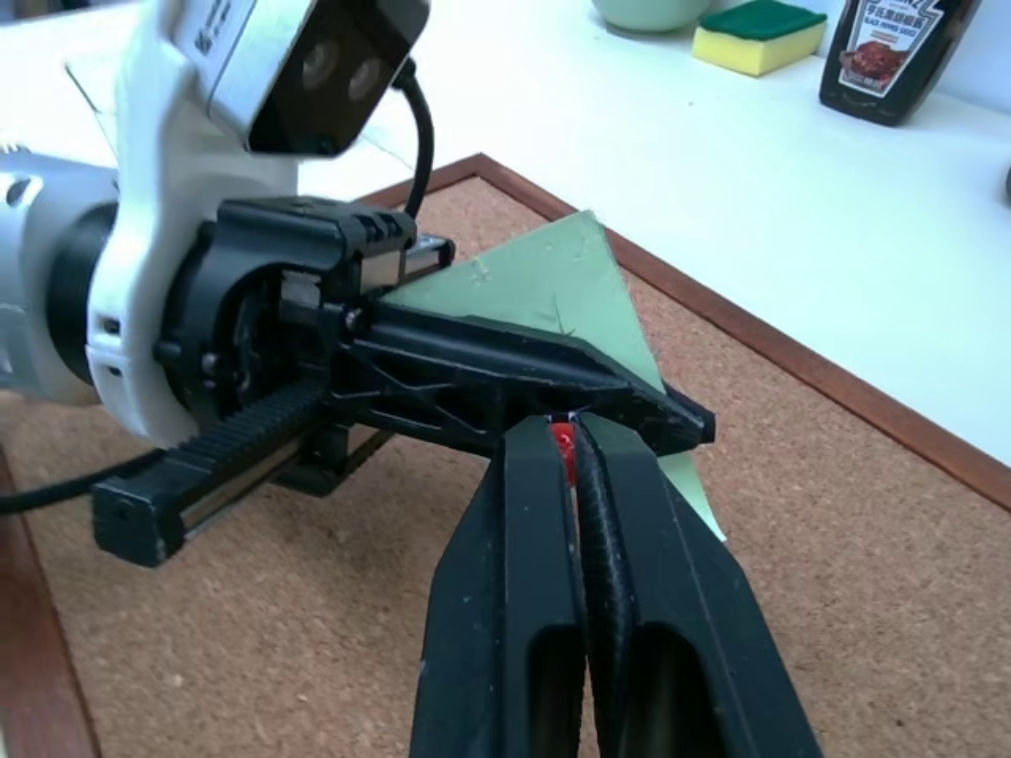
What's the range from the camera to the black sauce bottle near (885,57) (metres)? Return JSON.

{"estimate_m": 0.434}

